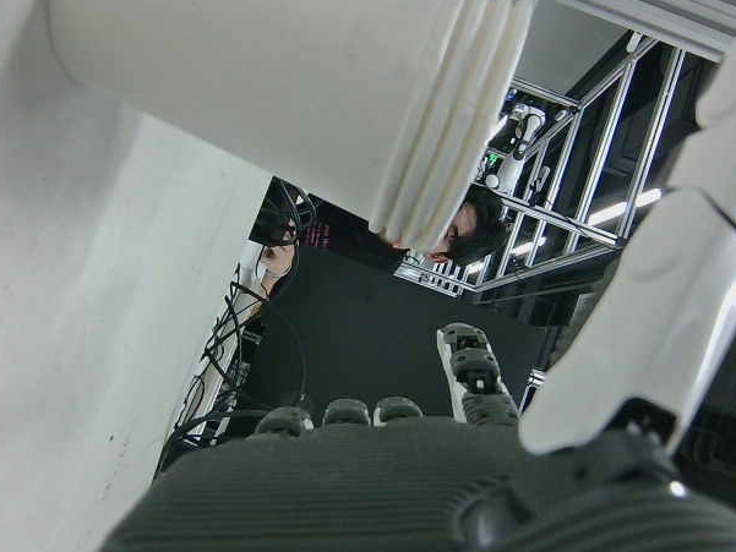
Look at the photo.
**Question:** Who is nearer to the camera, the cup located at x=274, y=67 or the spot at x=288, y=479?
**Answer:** the spot at x=288, y=479

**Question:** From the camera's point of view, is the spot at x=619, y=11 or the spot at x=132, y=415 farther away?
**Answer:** the spot at x=619, y=11

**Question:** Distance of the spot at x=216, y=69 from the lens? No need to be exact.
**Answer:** 148 millimeters

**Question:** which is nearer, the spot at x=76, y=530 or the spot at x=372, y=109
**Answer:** the spot at x=372, y=109

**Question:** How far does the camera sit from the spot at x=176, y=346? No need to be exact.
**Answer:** 396 millimeters

